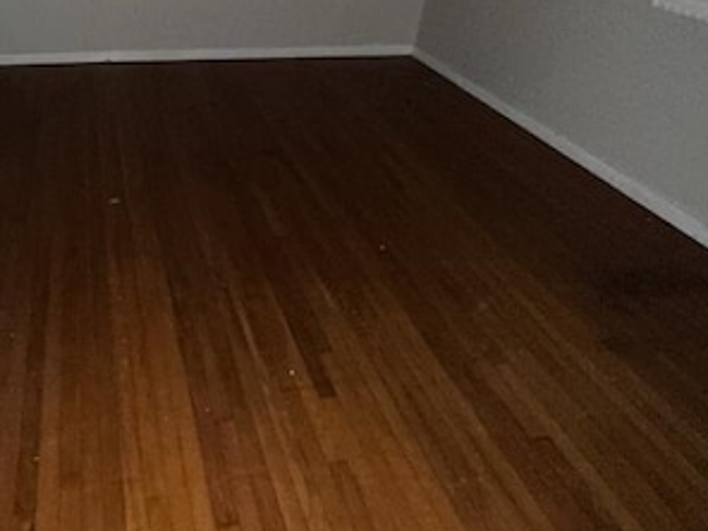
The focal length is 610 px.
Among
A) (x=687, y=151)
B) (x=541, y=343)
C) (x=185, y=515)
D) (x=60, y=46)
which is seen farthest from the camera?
(x=60, y=46)

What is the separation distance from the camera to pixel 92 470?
4.77ft

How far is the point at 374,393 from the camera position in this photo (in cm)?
189

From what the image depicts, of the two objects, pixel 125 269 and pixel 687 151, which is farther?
pixel 687 151

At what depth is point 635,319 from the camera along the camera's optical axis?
247 cm

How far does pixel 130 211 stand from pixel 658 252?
2.15 meters

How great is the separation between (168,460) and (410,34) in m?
4.00

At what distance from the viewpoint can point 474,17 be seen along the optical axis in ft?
13.5

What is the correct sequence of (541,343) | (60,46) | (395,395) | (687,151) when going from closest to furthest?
1. (395,395)
2. (541,343)
3. (687,151)
4. (60,46)

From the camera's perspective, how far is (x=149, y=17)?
12.6 feet

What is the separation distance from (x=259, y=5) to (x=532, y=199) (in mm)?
2299

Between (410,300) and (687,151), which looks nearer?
(410,300)

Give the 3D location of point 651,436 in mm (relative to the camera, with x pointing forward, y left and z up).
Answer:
(2007, -759, -455)

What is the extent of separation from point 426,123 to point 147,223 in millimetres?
1940

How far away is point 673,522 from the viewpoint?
178 cm

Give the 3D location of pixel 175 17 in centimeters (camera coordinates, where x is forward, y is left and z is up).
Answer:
(393, 123, 171)

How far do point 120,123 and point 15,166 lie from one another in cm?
70

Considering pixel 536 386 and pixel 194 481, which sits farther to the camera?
pixel 536 386

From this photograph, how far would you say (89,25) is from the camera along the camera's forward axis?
3693 millimetres

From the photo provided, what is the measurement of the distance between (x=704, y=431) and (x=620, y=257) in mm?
891

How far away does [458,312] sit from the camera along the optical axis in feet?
7.53

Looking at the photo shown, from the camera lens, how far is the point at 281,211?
2.63 m

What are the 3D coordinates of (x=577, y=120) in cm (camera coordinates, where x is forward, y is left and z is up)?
(349, -106, 76)
